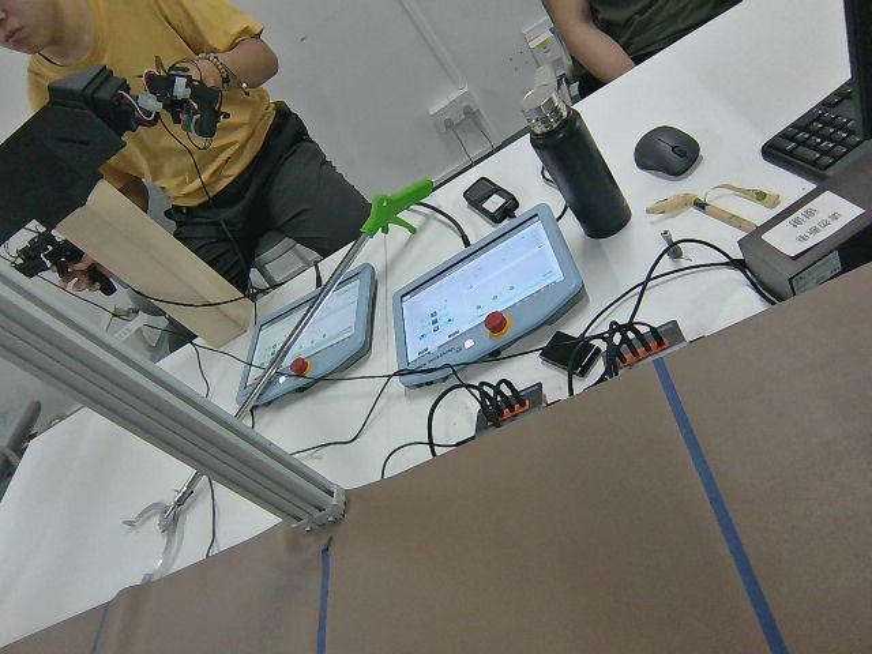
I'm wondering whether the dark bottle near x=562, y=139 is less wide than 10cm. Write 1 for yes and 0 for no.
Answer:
1
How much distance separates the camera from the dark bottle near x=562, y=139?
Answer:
It's roughly 0.782m from the lens.
